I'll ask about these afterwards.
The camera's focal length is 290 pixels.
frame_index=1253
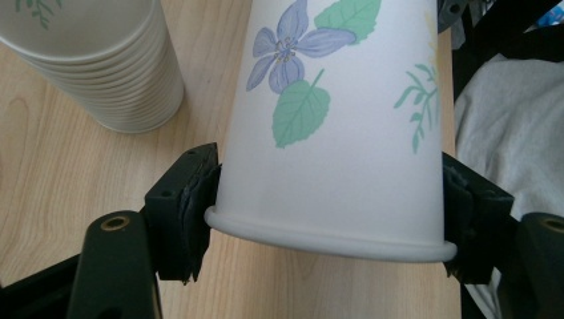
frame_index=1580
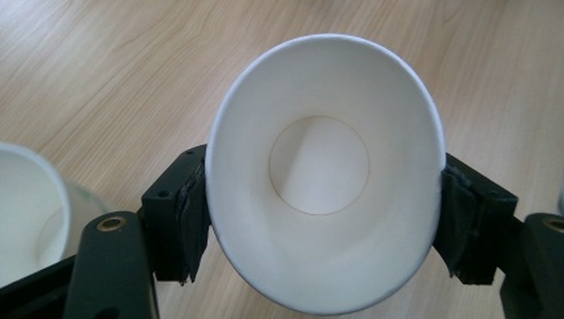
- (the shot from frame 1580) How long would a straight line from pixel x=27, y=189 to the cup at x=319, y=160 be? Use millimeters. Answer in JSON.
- {"estimate_mm": 152}
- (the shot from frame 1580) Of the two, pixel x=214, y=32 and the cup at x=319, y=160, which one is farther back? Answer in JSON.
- {"estimate": "pixel x=214, y=32"}
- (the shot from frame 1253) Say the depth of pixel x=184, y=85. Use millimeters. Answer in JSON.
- {"estimate_mm": 229}
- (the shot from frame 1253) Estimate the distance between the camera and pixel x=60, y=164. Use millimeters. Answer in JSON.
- {"estimate_mm": 199}
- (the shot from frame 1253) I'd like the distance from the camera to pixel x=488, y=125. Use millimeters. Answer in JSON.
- {"estimate_mm": 282}
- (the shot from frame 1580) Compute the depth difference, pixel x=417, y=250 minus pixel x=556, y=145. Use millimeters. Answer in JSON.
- {"estimate_mm": -146}
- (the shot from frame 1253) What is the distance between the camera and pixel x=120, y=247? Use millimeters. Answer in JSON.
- {"estimate_mm": 60}
